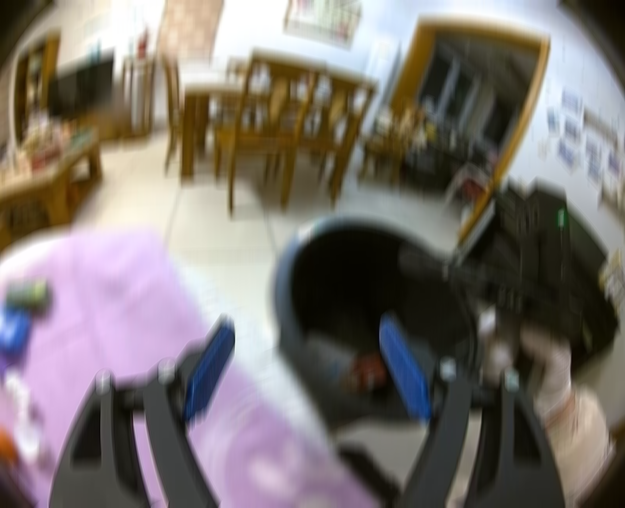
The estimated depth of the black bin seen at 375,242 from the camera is 0.4 m.
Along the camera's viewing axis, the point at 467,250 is 1.6 m out.
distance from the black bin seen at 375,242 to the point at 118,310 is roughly 0.3 m
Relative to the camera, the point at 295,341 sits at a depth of 0.2 m.
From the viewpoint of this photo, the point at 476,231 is 1.5 m away.
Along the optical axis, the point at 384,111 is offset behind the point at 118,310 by 2.3 m.
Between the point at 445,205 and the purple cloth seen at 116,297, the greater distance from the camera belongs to the point at 445,205.
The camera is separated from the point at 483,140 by 3.4 m.
